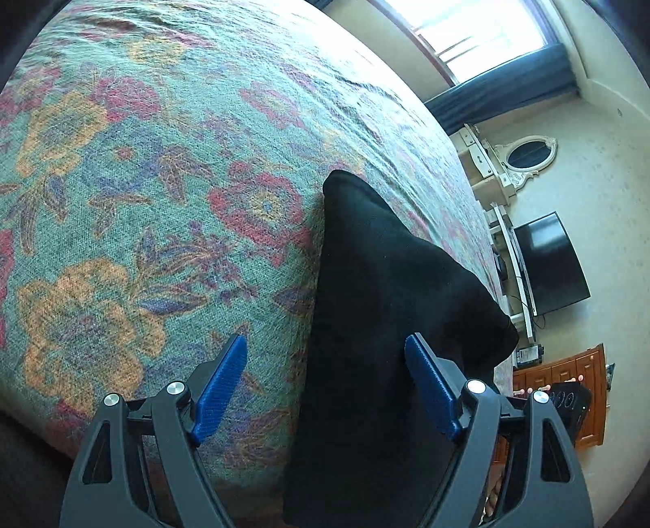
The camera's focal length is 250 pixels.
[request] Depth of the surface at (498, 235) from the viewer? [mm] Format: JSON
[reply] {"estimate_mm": 1651}
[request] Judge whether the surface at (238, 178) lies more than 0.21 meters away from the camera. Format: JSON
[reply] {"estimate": false}
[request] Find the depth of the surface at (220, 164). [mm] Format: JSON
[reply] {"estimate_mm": 142}
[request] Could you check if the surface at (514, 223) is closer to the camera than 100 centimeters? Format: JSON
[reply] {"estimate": false}
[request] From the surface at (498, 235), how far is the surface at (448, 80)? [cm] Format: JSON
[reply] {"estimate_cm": 209.9}
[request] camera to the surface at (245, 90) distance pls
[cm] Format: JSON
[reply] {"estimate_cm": 17.6}
